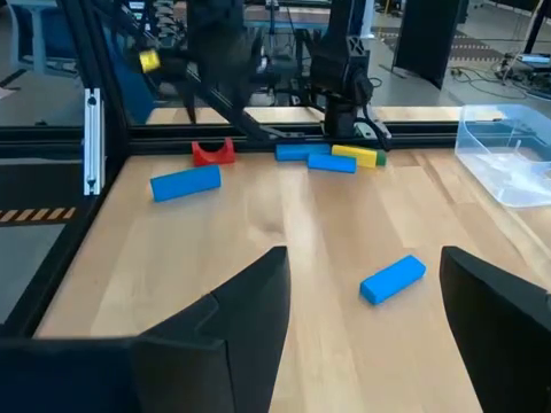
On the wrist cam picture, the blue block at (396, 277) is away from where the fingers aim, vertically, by 158 millimetres down.
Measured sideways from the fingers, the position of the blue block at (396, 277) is 62 millimetres right.
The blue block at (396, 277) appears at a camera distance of 399 millimetres.
